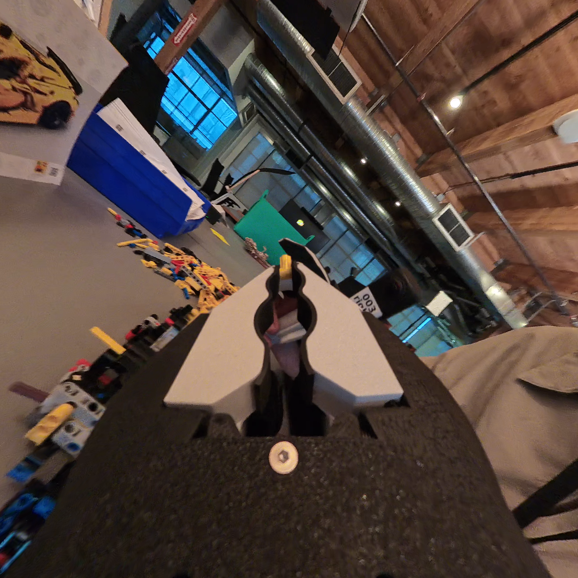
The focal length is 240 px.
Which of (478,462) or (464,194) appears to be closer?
(478,462)

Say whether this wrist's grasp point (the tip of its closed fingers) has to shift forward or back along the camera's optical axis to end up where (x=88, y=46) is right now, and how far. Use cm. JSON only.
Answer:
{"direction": "forward", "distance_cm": 11.3}

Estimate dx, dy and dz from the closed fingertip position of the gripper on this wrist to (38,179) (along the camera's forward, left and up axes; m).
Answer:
(0.161, 0.324, 0.127)

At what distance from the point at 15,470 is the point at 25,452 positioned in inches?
0.57

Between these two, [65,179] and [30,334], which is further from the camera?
[65,179]

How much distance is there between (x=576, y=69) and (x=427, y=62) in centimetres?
132.8

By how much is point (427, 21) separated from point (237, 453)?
3.852m

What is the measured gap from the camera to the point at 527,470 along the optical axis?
24.3 cm

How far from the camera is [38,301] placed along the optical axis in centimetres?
18.9

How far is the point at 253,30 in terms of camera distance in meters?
4.232

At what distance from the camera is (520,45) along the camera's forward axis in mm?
2096

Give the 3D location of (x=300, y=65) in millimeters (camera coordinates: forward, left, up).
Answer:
(3061, -150, 2825)

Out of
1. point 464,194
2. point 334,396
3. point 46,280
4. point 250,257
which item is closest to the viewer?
point 334,396

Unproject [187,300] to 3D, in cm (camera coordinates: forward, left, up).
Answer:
(36.7, 15.3, -1.8)

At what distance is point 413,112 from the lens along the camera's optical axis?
3361 millimetres

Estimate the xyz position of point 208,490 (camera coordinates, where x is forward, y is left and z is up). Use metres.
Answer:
(0.045, 0.015, -0.037)

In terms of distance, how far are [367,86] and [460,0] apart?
1.824 metres

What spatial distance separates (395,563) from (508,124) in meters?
3.933

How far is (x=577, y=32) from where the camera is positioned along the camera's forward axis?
5.936 feet

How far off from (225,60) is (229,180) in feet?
7.445

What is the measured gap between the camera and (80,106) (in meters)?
0.306

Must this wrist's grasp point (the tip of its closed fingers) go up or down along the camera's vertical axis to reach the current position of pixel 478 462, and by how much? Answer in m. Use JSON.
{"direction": "down", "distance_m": 0.052}

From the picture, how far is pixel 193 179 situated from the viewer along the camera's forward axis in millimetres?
1541

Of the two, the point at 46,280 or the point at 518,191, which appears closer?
the point at 46,280

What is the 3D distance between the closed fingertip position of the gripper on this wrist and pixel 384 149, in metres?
3.889

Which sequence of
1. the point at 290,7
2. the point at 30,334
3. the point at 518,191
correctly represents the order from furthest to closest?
the point at 518,191
the point at 290,7
the point at 30,334

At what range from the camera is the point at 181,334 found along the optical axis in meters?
0.085
